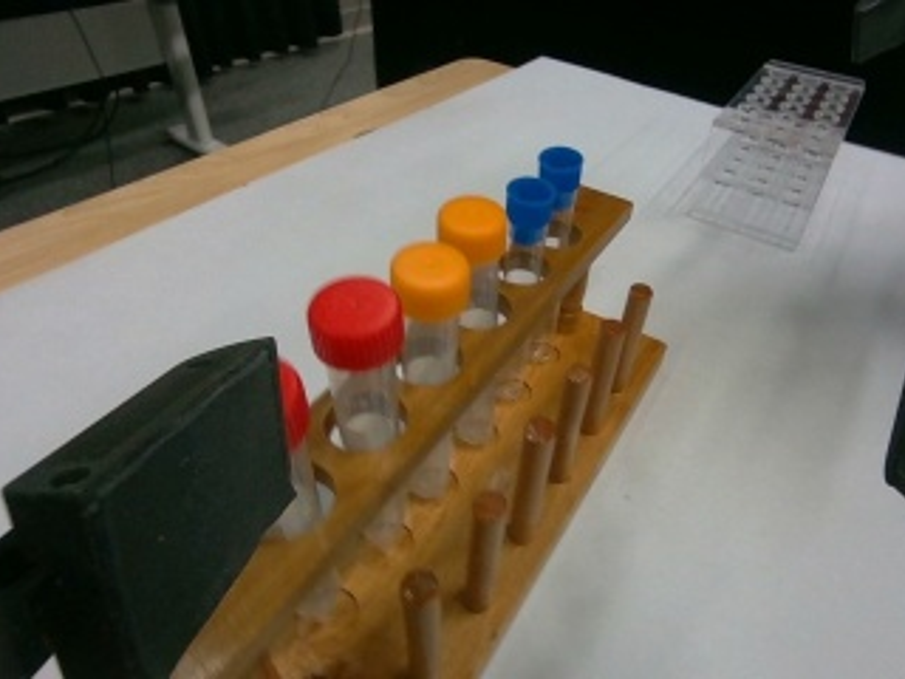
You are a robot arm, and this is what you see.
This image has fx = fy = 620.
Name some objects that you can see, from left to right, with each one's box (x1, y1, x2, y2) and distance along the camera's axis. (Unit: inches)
wooden test tube rack: [173, 187, 665, 679]; 8.8 in
test tube with red cap: [308, 277, 407, 549]; 5.2 in
test tube with orange cap: [390, 240, 469, 498]; 6.1 in
test tube with orange cap: [438, 195, 509, 447]; 6.9 in
test tube with blue cap: [498, 175, 557, 402]; 7.9 in
test tube with blue cap: [537, 144, 583, 249]; 8.7 in
clear plastic well plate: [679, 59, 865, 249]; 17.7 in

